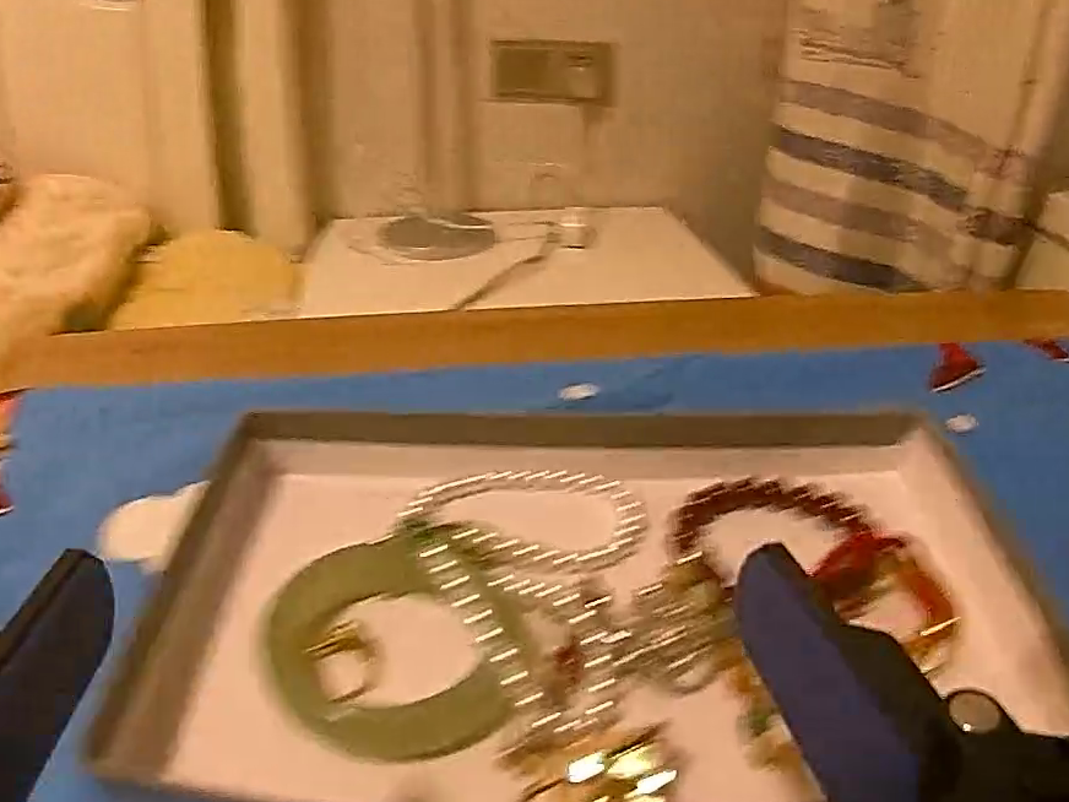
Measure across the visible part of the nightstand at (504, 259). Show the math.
Actual size ≈ 51.2 cm
Edge pixels: (304, 268), (710, 250)
Size in the image = sqrt((710 - 304)^2 + (268 - 250)^2) = 406 px
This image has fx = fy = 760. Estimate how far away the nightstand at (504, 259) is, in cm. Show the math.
Depth = focal length * actual size / size in the image = 760 * 51.2 / 406 = 95.8 cm
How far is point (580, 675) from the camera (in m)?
0.198
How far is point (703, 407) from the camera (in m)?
0.330
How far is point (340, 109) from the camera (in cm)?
100.8
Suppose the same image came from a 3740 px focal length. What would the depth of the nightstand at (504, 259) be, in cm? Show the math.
Depth = focal length * actual size / size in the image = 3740 * 51.2 / 406 = 471.6 cm
